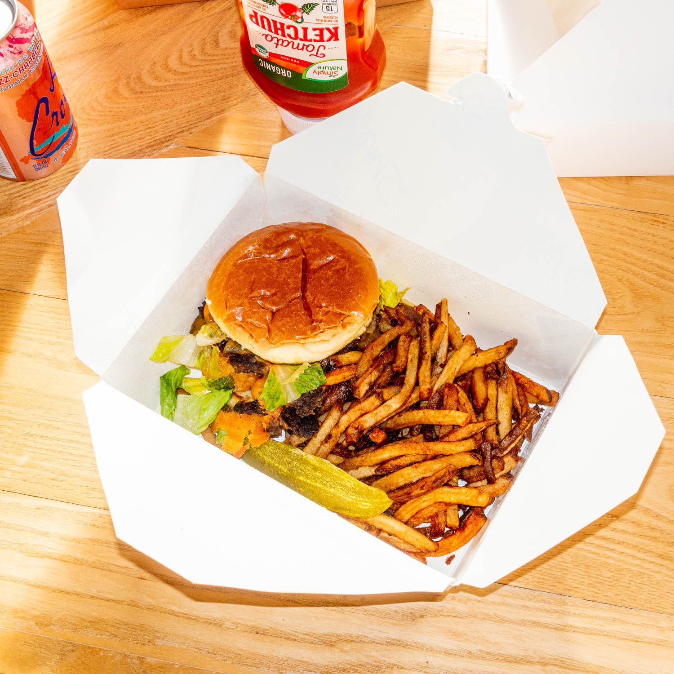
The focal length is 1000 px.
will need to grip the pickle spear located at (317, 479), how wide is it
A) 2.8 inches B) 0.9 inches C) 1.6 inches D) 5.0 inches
B) 0.9 inches
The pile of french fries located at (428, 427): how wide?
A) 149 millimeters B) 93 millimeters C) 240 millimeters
A) 149 millimeters
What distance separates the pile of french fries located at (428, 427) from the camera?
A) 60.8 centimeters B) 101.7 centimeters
A) 60.8 centimeters
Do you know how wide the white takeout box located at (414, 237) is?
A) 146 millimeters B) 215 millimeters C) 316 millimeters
C) 316 millimeters
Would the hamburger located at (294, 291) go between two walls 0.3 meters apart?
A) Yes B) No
A) Yes
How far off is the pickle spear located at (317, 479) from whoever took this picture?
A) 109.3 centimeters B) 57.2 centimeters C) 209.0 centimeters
B) 57.2 centimeters
